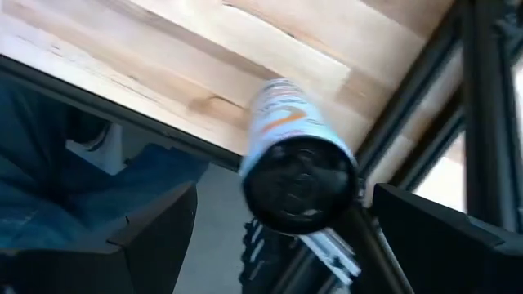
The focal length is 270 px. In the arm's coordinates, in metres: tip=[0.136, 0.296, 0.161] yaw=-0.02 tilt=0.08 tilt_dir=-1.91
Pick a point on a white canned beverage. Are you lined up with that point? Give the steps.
White canned beverage: pixel (298, 163)
Spot straight below the gripper: (289, 172)
Offset right in the picture ≈ 0.004 m
Offset up in the picture ≈ 0.004 m
Picture right, in the arm's axes = (cos(yaw), sin(yaw)) = (cos(-0.02), sin(-0.02)) = (1.000, -0.020)
Picture up, in the arm's axes = (-sin(yaw), cos(yaw)) = (0.020, 1.000)
Move = offset right × picture right + offset up × picture up = 0.004 × (1.000, -0.020) + 0.004 × (0.020, 1.000) = (0.004, 0.004) m
Goal = tip + move = (0.136, 0.296) + (0.004, 0.004) = (0.140, 0.300) m
Distance to move = √(0.004² + 0.004²) = 0.006 m
Lined up (within 0.02 m)? 0.006 < 0.02, so yes
